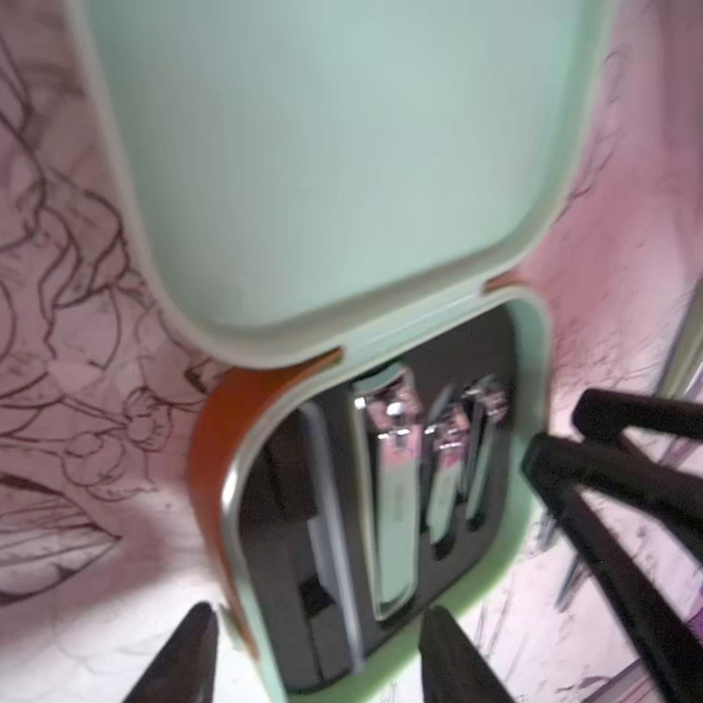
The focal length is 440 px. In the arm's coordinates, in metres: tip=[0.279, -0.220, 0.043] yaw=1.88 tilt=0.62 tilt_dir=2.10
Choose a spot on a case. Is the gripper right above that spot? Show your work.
Case: at (341, 150)
Going straight down, the gripper lands at: (287, 585)
Error right in the picture ≈ 0.008 m
Error up in the picture ≈ 0.090 m
Picture right, in the arm's axes = (cos(yaw), sin(yaw)) = (cos(1.88), sin(1.88)) = (-0.304, 0.953)
Picture up, in the arm's axes = (-sin(yaw), cos(yaw)) = (-0.953, -0.304)
Move = error right · picture right + error up · picture up = 0.008 · (-0.304, 0.953) + 0.090 · (-0.953, -0.304) = (-0.088, -0.020) m
New position = tip + move = (0.279, -0.220) + (-0.088, -0.020) = (0.191, -0.240) m
Length of the move = √((-0.088)² + (-0.020)²) = 0.090 m
Lined up (within 0.02 m)? 0.090 ≥ 0.02, so no
